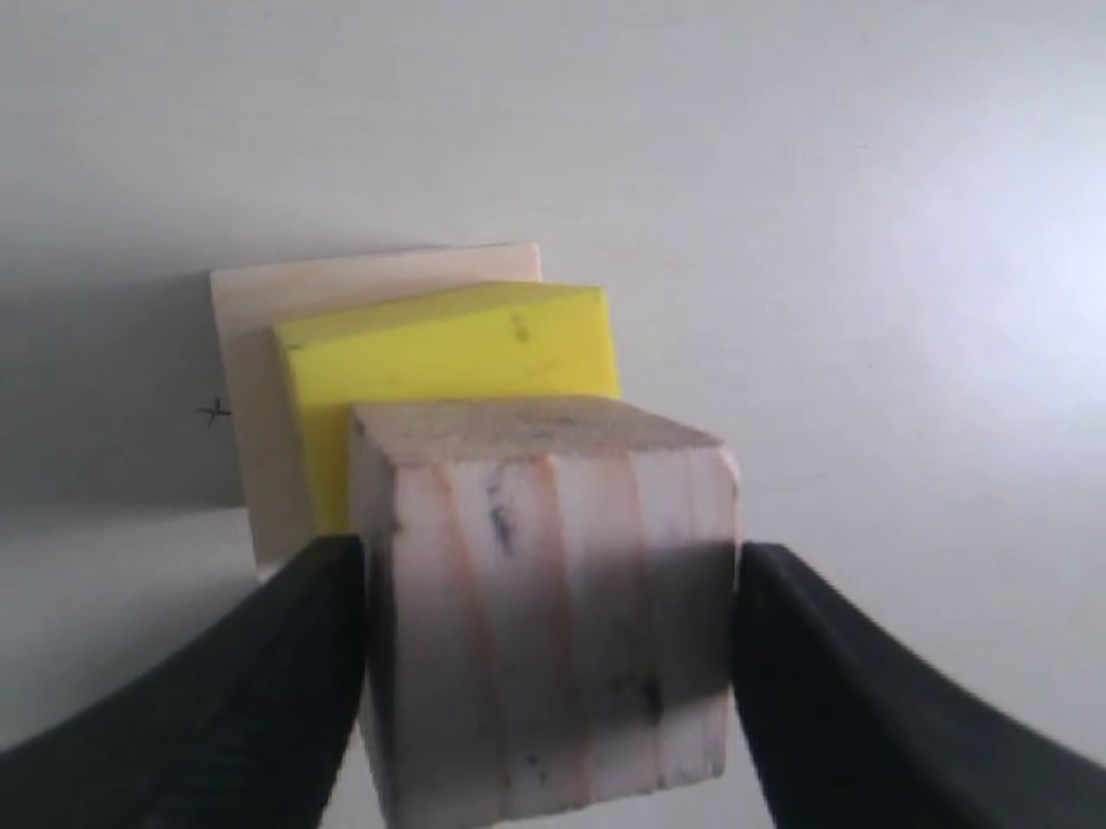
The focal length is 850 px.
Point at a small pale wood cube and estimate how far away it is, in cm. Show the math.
Pixel: (550, 536)
Edges: (374, 617), (730, 603)
Apparent size = √((730 − 374)² + (617 − 603)²) = 356 px
True size ≈ 4.7 cm
Distance from the camera = focal length × true size ÷ apparent size = 850 × 4.7 ÷ 356 = 11.2 cm
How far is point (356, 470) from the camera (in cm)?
13.5
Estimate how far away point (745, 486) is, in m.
0.351
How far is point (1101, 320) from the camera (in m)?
0.412
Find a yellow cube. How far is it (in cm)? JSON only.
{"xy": [496, 337], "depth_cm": 15.5}
